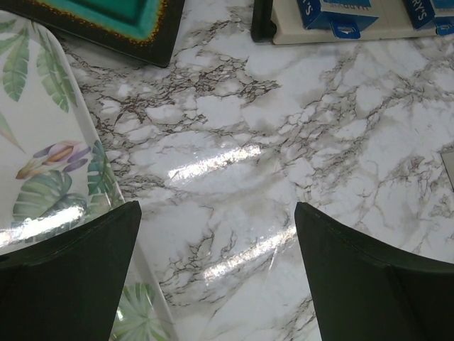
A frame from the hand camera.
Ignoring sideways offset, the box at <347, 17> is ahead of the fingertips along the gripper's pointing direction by 31.3cm.
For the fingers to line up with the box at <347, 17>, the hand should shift 16.5cm to the right.
